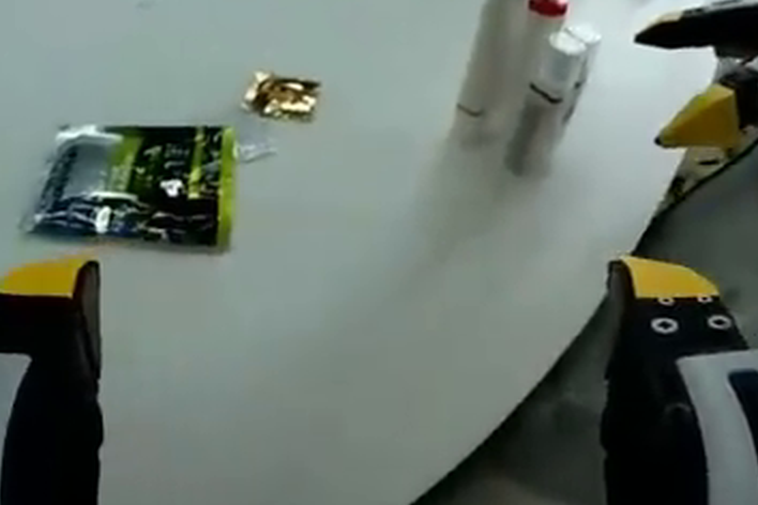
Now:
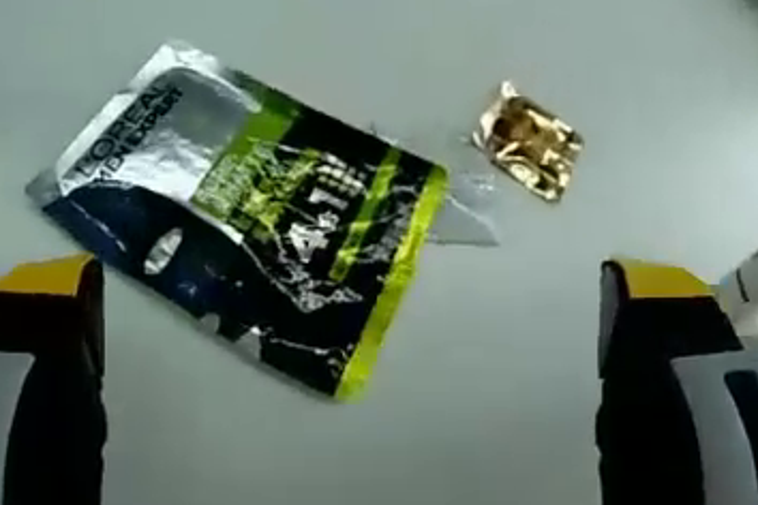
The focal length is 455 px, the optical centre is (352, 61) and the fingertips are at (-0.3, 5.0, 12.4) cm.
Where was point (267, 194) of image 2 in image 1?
[142, 174]
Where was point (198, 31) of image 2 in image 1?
[69, 111]
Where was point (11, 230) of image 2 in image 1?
[10, 255]
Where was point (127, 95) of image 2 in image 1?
[50, 162]
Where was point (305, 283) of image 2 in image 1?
[178, 203]
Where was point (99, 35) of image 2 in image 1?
[10, 140]
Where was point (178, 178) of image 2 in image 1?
[95, 185]
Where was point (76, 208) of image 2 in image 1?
[49, 223]
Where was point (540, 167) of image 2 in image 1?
[294, 107]
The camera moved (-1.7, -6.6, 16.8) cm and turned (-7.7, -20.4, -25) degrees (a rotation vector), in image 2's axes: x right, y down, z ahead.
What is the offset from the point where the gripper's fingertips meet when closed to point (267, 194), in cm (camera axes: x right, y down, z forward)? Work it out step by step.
Same point in image 1: (142, 174)
Lens distortion: large, but it has little effect on this depth
With the camera's turn undone = (142, 174) rotated by (7.7, 20.4, 25) degrees = (303, 49)
Parallax in y = 49 - 194 = -145 px
Pixels from centre = 49 - 61 = -12 px
Depth = (focal length * move down - pixels from centre * move ahead) / parallax = (455 * (-6.6) - (-12) * 16.8) / (-145) = (-3003 - (-201.6)) / (-145) = -2801.4 / (-145) = 19.3 cm
Right of the camera ~ -3.8 cm
Down from the camera ~ 5.9 cm
From the fingertips = (right, down, depth) - fingertips = (-3.8, 5.9, 19.3) - (-0.3, 5.0, 12.4) = (-3.5, 0.9, 6.9) cm
Between the fingers? no
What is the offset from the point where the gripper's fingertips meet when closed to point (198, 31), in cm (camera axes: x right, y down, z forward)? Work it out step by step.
Same point in image 1: (69, 111)
Lens distortion: too large to triangulate
Depth ~ 24.8 cm
Right of the camera ~ -8.8 cm
Down from the camera ~ -1.7 cm
From the fingertips = (right, down, depth) - fingertips = (-8.8, -1.7, 24.8) - (-0.3, 5.0, 12.4) = (-8.5, -6.7, 12.4) cm
Between the fingers? no
